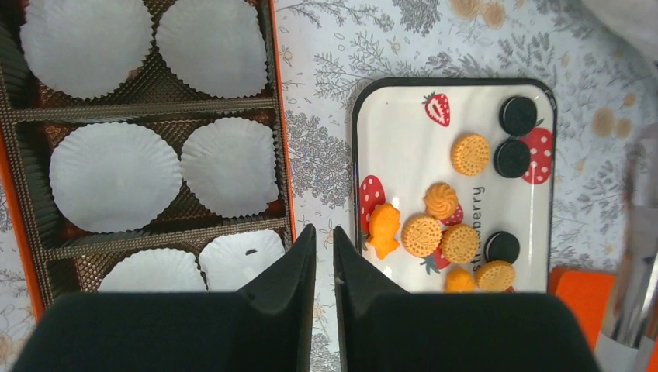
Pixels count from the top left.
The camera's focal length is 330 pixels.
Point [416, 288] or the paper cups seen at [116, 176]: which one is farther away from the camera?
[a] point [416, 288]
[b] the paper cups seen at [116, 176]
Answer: a
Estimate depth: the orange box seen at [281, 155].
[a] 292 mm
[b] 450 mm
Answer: a
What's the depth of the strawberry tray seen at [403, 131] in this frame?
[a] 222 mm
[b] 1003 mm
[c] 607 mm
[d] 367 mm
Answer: d
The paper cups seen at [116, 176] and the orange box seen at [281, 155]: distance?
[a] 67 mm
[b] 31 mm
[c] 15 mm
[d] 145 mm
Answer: d
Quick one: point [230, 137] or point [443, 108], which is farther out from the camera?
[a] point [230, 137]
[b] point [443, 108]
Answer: b
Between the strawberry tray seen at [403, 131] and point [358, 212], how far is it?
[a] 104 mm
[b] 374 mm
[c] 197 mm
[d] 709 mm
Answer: a
